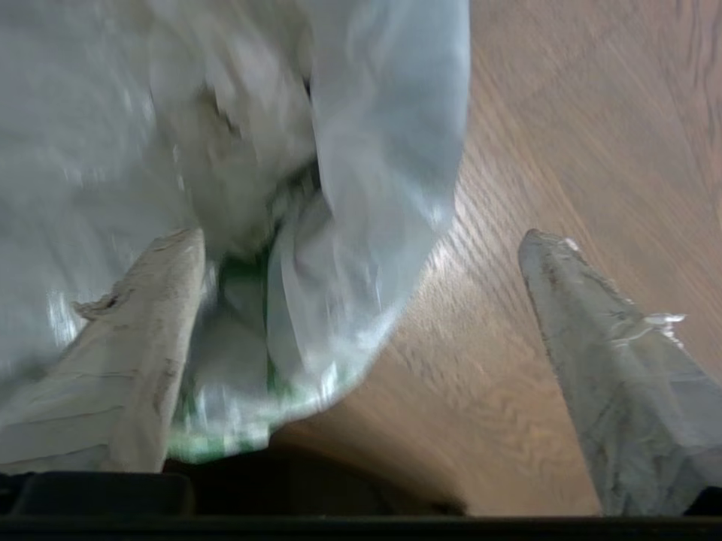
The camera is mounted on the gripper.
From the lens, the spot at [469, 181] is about 18.5 inches away.
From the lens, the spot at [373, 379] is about 22.6 inches away.
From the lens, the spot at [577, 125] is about 18.4 inches away.
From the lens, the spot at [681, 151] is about 20.0 inches away.
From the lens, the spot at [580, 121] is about 18.3 inches away.
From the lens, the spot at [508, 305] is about 22.1 inches away.
